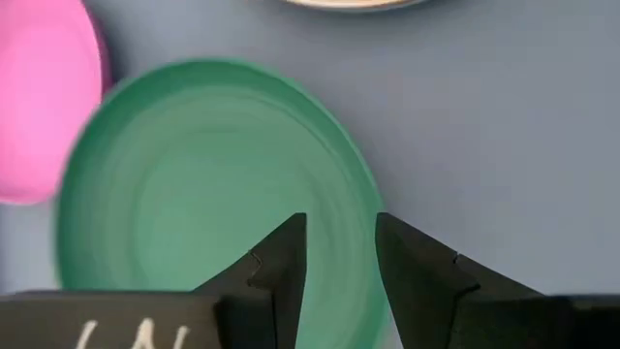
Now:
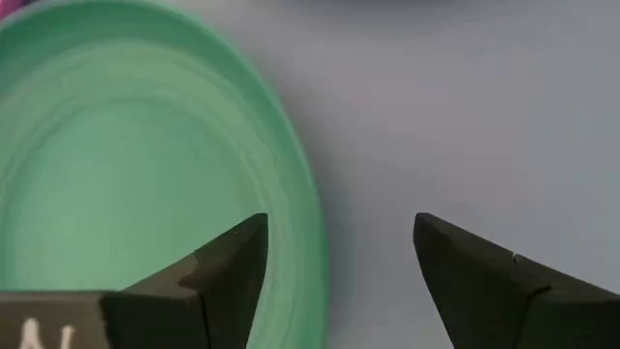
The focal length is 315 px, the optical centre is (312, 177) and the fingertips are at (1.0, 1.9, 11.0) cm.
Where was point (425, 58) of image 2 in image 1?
[428, 63]
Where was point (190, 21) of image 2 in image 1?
[252, 67]
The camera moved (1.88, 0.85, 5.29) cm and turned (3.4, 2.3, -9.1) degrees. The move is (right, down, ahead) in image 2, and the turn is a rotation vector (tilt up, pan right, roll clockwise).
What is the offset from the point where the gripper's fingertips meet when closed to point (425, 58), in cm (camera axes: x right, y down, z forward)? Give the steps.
Same point in image 1: (428, 63)
Lens distortion: small
Without the rotation = (428, 63) rotated by (-3.4, -2.3, 9.1) degrees = (426, 103)
Shift in y = 103 - 58 = 45 px
Pixels from centre = 103 - 177 = -74 px
Depth = (focal length * move down - pixels from centre * move ahead) / shift = (315 * 0.85 - (-74) * 5.29) / 45 = (267.75 - (-391.46)) / 45 = 659.21 / 45 = 14.6 cm
Right of the camera = (x - centre x) * depth / focal length = (425 - 312) * 14.6 / 315 = 5.2 cm
Down from the camera = (y - centre y) * depth / focal length = (58 - 177) * 14.6 / 315 = -5.5 cm
From the fingertips = (right, down, depth) - fingertips = (5.2, -5.5, 14.6) - (1.0, 1.9, 11.0) = (4.2, -7.4, 3.6) cm
Between the fingers? no
